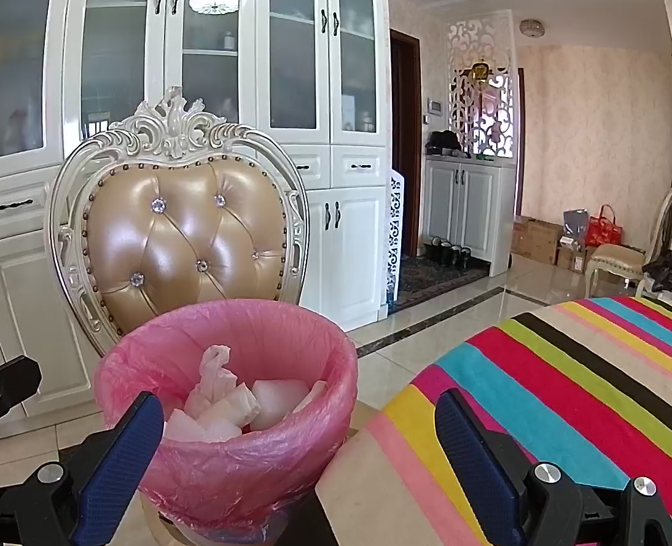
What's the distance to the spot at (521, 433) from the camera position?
About 27.0cm
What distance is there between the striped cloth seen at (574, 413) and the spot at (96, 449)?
About 37.0cm
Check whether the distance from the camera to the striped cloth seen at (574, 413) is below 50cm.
Yep
